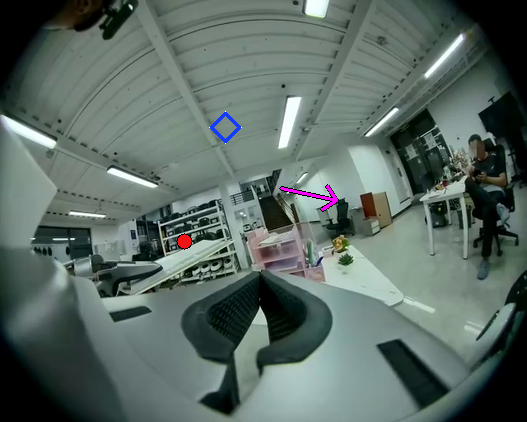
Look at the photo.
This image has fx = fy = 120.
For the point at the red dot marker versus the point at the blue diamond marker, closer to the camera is the point at the blue diamond marker.
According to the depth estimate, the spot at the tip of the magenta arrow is 3.93 meters from the camera.
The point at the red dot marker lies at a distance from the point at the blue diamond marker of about 3.11 meters.
